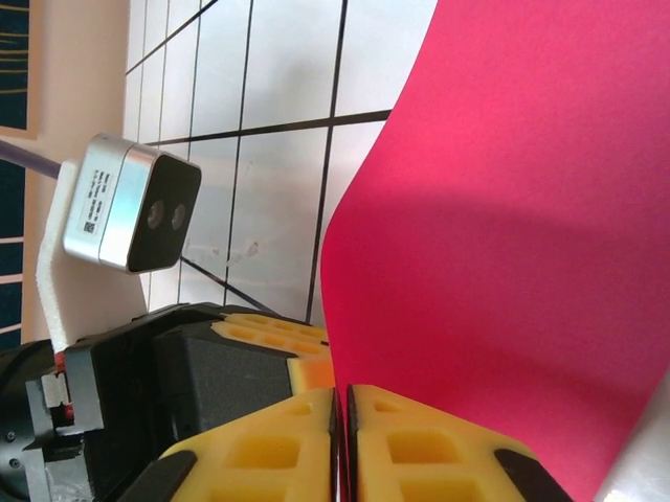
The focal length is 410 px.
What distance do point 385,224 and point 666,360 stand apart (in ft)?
0.28

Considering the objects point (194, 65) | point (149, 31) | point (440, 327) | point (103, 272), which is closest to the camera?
point (440, 327)

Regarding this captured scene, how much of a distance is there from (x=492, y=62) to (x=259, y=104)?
0.522 ft

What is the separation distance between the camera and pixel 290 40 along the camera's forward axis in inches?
8.50

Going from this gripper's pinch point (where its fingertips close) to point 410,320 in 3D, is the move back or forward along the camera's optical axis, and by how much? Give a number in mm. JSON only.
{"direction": "forward", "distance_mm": 43}

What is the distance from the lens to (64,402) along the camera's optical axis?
0.383 feet

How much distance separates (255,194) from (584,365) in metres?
0.19

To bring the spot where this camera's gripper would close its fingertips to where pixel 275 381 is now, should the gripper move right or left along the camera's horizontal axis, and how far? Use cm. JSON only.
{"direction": "left", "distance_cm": 2.1}

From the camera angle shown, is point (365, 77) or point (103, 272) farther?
point (365, 77)

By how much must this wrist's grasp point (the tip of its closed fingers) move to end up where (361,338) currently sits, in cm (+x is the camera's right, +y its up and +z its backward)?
(0.8, 0.4, -5.9)

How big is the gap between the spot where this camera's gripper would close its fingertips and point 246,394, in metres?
0.05

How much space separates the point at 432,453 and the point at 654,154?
0.249 feet

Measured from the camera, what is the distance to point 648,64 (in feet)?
0.29

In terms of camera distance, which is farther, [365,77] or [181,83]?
[181,83]

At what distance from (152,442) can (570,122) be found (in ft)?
0.51

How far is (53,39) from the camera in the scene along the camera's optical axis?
55.2 centimetres

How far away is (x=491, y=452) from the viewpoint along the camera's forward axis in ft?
0.20

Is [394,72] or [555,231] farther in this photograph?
[394,72]

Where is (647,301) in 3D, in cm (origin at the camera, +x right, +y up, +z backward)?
(6.6, -1.0, -8.7)

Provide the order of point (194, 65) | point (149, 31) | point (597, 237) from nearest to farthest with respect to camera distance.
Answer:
1. point (597, 237)
2. point (194, 65)
3. point (149, 31)

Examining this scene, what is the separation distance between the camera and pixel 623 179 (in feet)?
0.29

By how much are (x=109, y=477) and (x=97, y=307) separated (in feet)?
0.18

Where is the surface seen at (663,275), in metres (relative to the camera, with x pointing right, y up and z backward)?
(0.068, -0.004, -0.085)

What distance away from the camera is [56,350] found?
129 millimetres

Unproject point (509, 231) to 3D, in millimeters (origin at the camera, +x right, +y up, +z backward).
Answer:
(46, 6, -109)

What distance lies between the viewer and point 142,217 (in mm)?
136

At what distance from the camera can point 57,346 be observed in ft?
0.42
